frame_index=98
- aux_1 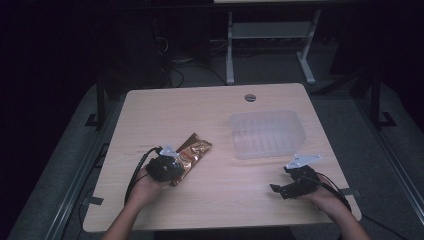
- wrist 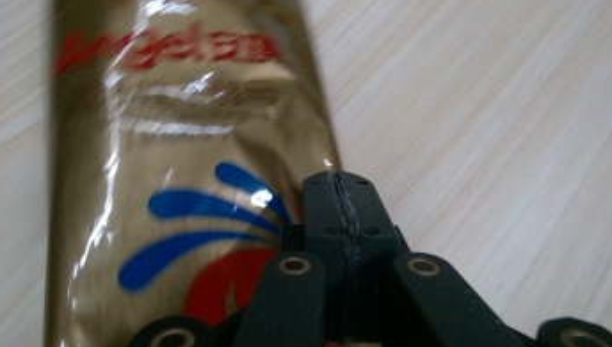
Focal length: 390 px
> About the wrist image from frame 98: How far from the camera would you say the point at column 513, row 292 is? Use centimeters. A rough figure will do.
about 13 cm
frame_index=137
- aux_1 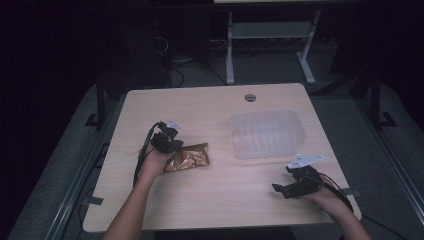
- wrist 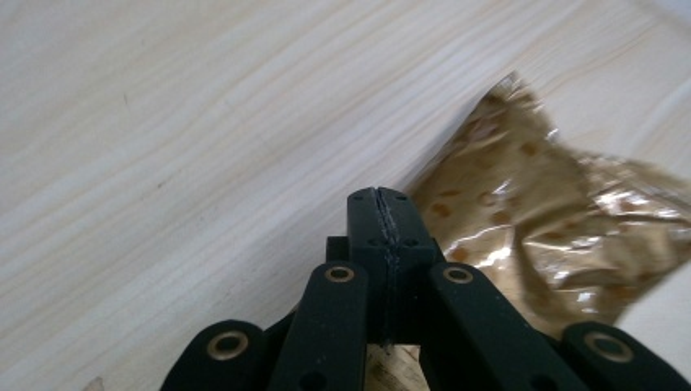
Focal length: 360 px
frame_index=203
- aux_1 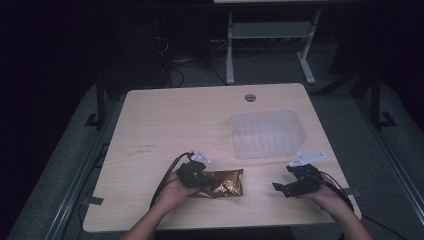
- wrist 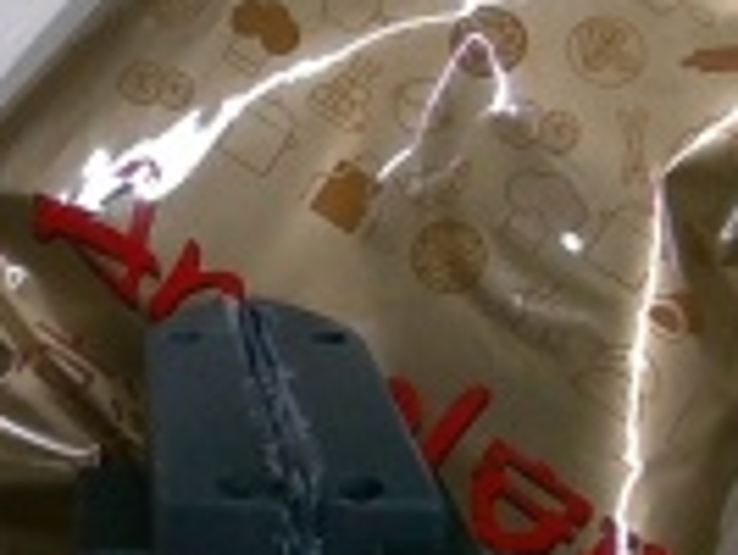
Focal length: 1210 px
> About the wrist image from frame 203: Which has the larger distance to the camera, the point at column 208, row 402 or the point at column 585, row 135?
the point at column 585, row 135
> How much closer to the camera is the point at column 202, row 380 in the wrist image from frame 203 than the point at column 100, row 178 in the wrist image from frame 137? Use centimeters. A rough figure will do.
7 cm
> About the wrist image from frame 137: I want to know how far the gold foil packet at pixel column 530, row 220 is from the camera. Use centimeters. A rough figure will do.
about 12 cm
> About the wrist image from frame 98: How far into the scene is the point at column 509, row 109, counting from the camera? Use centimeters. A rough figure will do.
about 15 cm
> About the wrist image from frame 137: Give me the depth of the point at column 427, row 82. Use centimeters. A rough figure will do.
about 17 cm
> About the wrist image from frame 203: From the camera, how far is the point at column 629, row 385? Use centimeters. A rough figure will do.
about 11 cm
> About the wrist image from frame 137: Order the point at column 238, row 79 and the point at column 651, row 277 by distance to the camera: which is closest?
the point at column 651, row 277
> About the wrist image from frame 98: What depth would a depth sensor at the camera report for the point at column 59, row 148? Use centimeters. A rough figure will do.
about 11 cm
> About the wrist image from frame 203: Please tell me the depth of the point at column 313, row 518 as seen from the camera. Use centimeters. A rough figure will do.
about 8 cm
